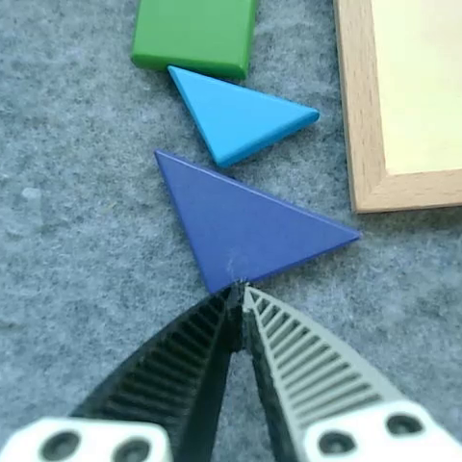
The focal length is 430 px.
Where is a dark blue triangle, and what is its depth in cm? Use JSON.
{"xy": [248, 226], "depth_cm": 12.4}
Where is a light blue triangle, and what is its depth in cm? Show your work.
Position in the image: (239, 119)
Edges: (222, 166), (245, 88)
Span in pixels = sqrt((245 - 222)^2 + (166 - 88)^2) = 81 px
Actual span ≈ 2.4 cm
Depth = focal length * actual span / span in pixels = 430 * 2.4 / 81 = 12.7 cm
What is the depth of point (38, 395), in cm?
13.4
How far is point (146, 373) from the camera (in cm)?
9.0
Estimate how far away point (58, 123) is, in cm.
13.8
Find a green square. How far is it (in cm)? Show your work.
Position in the image: (194, 33)
Edges: (135, 26), (251, 40)
Span in pixels = sqrt((251 - 135)^2 + (40 - 26)^2) = 117 px
Actual span ≈ 3.5 cm
Depth = focal length * actual span / span in pixels = 430 * 3.5 / 117 = 12.9 cm
